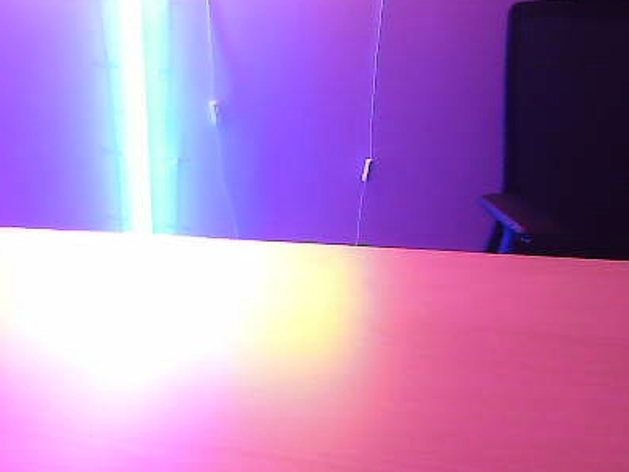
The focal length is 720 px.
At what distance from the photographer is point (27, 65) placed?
6.280 ft

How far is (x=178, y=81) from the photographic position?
6.258ft

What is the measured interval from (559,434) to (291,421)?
0.536 ft

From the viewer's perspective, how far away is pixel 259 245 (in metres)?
0.747

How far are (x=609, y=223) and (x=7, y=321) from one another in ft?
4.256

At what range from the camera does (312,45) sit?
1.847 m

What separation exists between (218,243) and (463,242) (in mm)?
1325

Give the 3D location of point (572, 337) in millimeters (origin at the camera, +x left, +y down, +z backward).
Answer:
(-200, 79, -568)

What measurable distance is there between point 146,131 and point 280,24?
0.458 metres

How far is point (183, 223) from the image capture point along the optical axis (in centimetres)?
204.1

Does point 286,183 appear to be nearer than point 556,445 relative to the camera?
No

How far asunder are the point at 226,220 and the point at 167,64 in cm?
44.8

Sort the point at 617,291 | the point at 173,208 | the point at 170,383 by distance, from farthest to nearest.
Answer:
the point at 173,208
the point at 617,291
the point at 170,383

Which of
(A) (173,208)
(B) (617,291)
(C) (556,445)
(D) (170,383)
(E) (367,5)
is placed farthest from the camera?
(A) (173,208)

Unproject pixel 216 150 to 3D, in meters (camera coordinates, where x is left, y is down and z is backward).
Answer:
(0.266, -0.233, -1.956)

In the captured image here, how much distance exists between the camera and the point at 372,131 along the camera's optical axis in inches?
74.67

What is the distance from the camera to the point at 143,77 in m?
1.905

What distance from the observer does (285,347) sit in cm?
53.8

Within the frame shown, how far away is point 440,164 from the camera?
190.7cm

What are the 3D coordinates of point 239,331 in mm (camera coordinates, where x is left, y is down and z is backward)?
(59, 75, -561)

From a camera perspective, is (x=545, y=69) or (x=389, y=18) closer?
(x=545, y=69)

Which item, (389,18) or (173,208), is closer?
(389,18)

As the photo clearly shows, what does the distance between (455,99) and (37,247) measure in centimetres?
134.3
